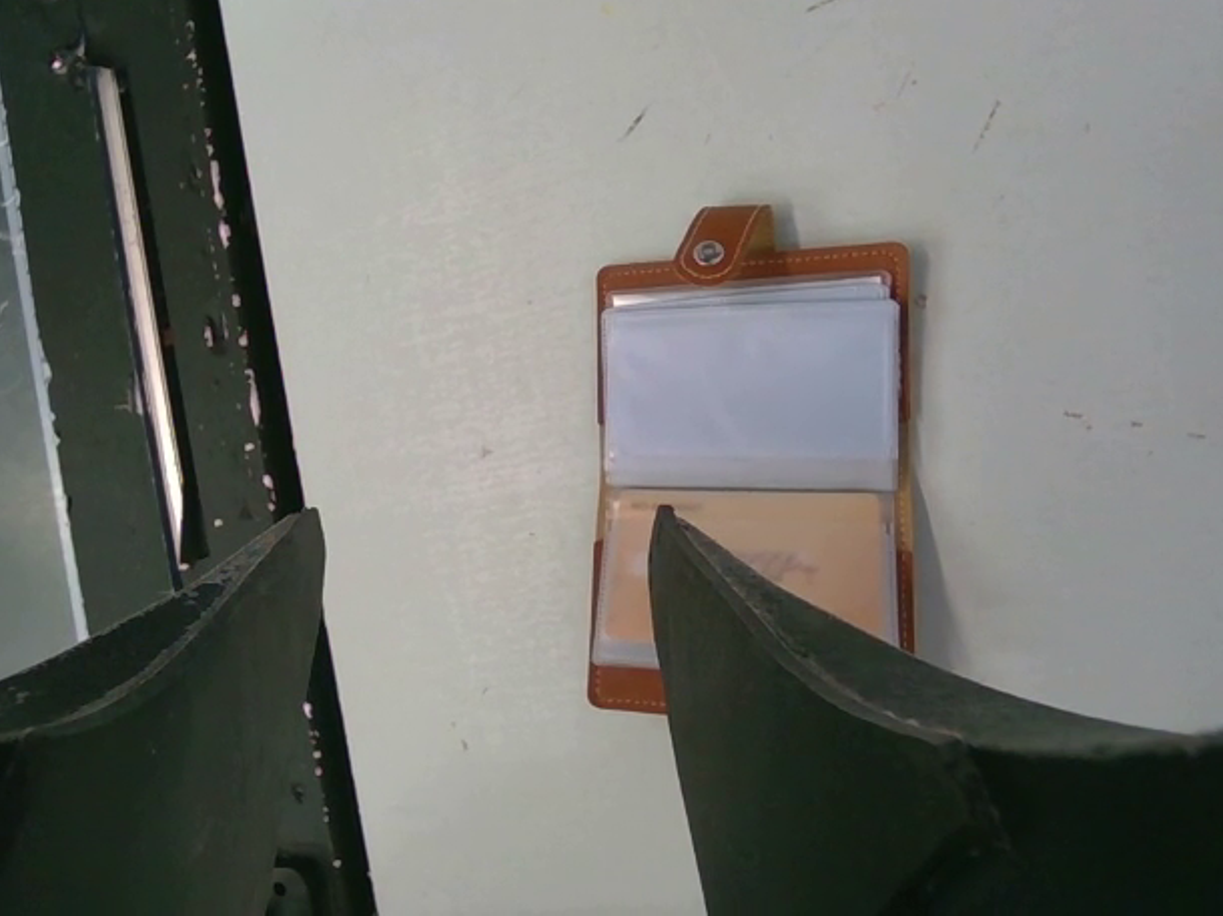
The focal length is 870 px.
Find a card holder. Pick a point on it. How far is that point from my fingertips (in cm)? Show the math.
Where the fingertips would meet: pixel (483, 533), depth ≈ 14.9 cm
Card holder: pixel (752, 335), depth ≈ 29.1 cm
Forward = object depth − fingertip depth = 29.1 − 14.9 = 14.2 cm
Right of the fingertips ≈ 8.9 cm
Down from the fingertips ≈ -5.0 cm
Total distance = √(forward² + right² + down²) = √(14.2² + 8.9² + (-5.0)²) = 17.5 cm
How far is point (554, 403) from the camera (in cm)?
32.9
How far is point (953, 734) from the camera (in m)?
0.062
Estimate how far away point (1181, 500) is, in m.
0.255
